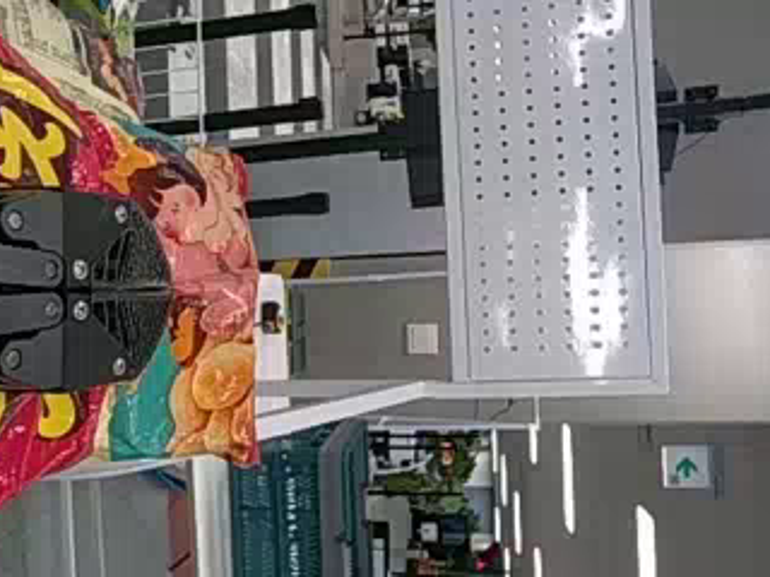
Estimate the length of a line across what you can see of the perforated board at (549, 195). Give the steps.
Real size ≈ 19.0 cm
Edge pixels: (447, 200), (660, 190)
Apparent size = √((660 − 447)² + (200 − 190)²) = 213 px
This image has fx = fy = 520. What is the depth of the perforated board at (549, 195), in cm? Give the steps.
Distance from the camera = focal length × real size / apparent size = 520 × 19.0 / 213 = 46.4 cm
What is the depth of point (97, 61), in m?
0.42
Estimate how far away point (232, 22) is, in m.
1.75
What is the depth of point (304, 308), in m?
2.25
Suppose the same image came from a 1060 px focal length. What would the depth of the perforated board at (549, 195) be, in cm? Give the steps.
Distance from the camera = focal length × real size / apparent size = 1060 × 19.0 / 213 = 94.6 cm
